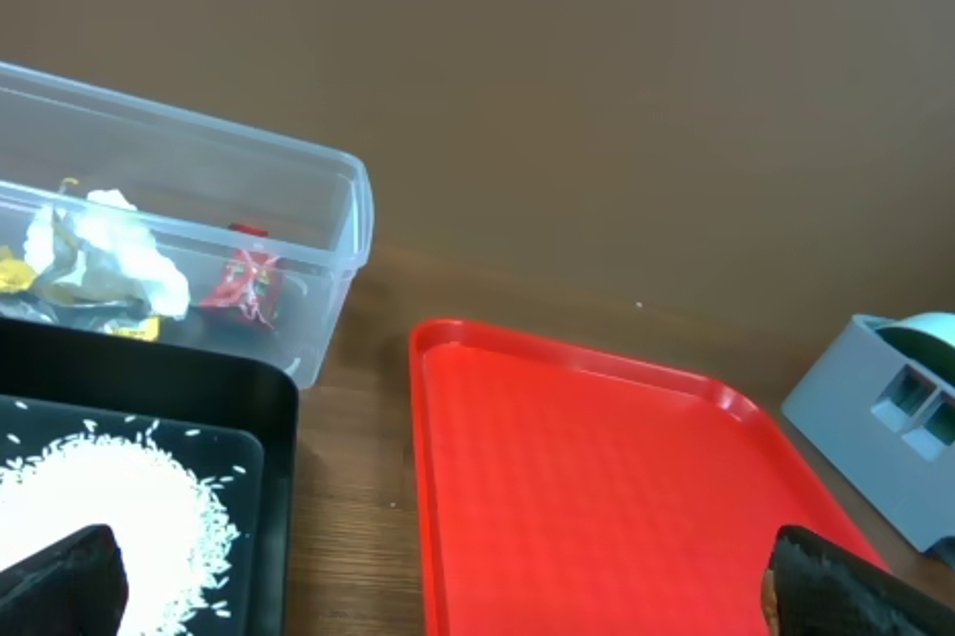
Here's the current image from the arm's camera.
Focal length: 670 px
[request] How far in the gripper's pointing direction does the rice located at column 103, row 479 lie beyond the fingertips?
(A) 6.5 inches (B) 25.3 inches (C) 16.1 inches (D) 10.2 inches
[reply] A
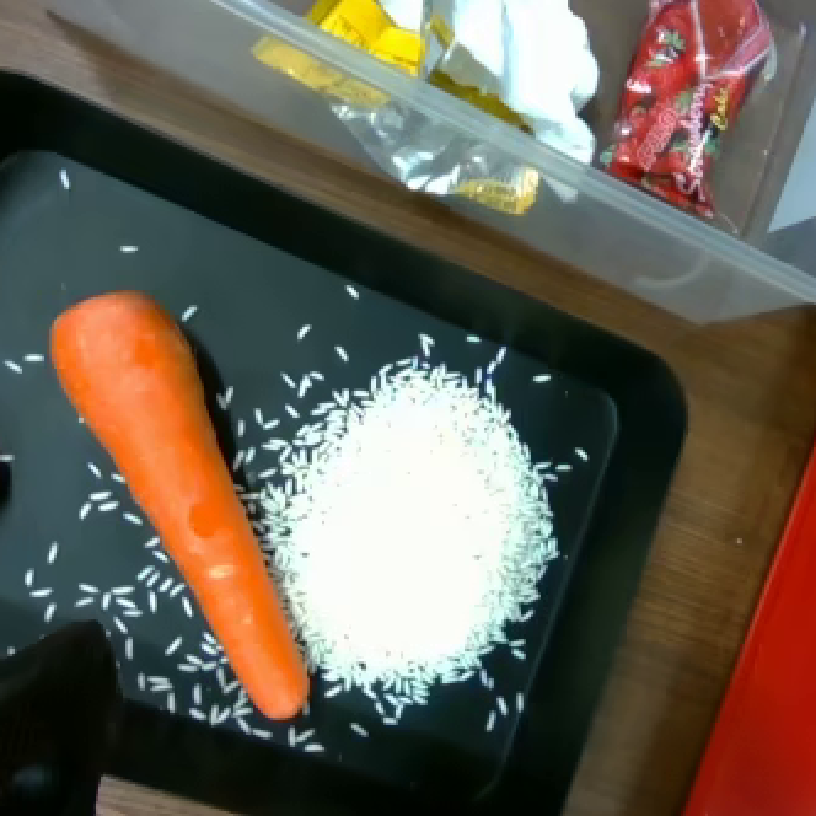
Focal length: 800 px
[request] How far in the gripper's pointing direction does the carrot located at column 124, row 362 lie beyond the fingertips?
(A) 5.9 inches (B) 2.7 inches
[reply] A
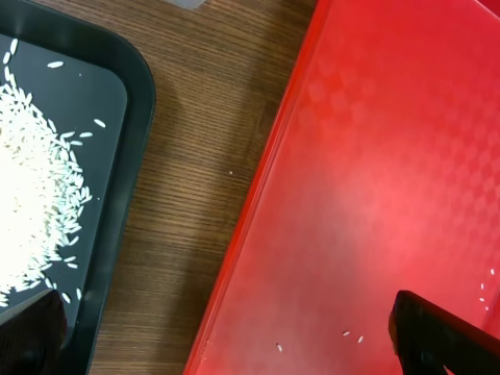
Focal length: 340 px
[request] How far in the gripper's pointing direction does the red tray located at column 404, row 199 lie beyond the fingertips?
(A) 6.1 inches (B) 16.9 inches (C) 12.0 inches (D) 8.6 inches
[reply] A
